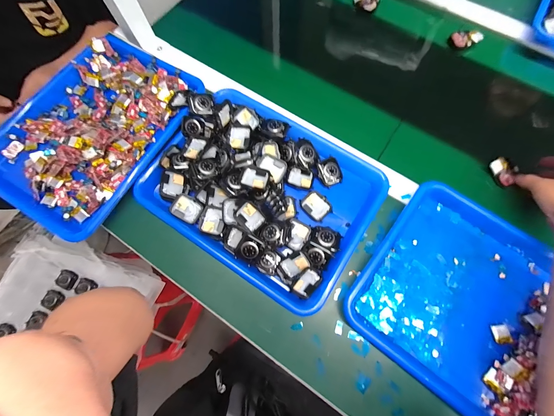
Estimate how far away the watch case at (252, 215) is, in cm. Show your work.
Endpoints: (239, 206), (260, 227)
Real size ≈ 4.3 cm
Size in the image = sqrt((260 - 239)^2 + (227 - 206)^2) = 30 px
Focal length ≈ 250 px
Depth = focal length * real size / size in the image = 250 * 4.3 / 30 = 35.8 cm
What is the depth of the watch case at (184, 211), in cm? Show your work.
Endpoints: (173, 201), (199, 216)
Real size ≈ 4.7 cm
Size in the image = sqrt((199 - 173)^2 + (216 - 201)^2) = 30 px
Depth = focal length * real size / size in the image = 250 * 4.7 / 30 = 39.2 cm
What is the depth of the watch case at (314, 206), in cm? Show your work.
Endpoints: (305, 195), (325, 216)
Real size ≈ 4.4 cm
Size in the image = sqrt((325 - 305)^2 + (216 - 195)^2) = 29 px
Depth = focal length * real size / size in the image = 250 * 4.4 / 29 = 37.9 cm
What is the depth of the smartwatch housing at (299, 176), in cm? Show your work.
Endpoints: (287, 174), (312, 182)
Real size ≈ 4.3 cm
Size in the image = sqrt((312 - 287)^2 + (182 - 174)^2) = 26 px
Depth = focal length * real size / size in the image = 250 * 4.3 / 26 = 41.3 cm
